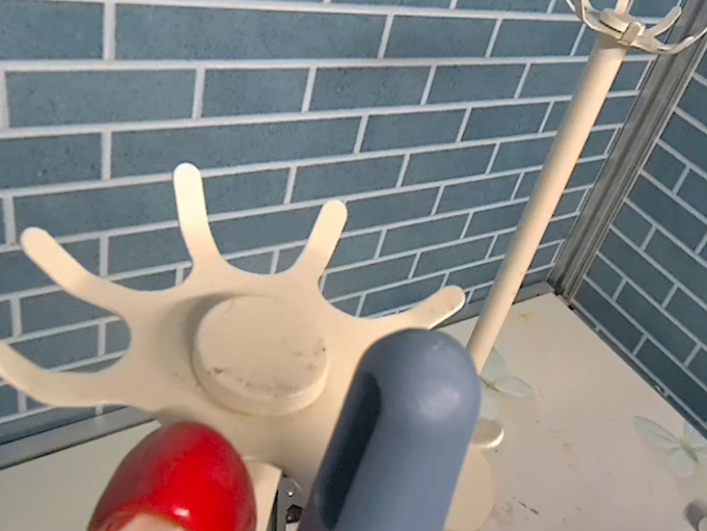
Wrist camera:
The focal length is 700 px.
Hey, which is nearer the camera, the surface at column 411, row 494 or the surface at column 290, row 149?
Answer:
surface at column 411, row 494
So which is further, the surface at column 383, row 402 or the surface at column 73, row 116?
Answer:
surface at column 73, row 116
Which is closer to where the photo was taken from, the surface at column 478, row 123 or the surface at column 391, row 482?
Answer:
surface at column 391, row 482
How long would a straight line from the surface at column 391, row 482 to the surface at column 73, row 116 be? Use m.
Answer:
0.42
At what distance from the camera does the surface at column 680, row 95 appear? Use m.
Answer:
0.82
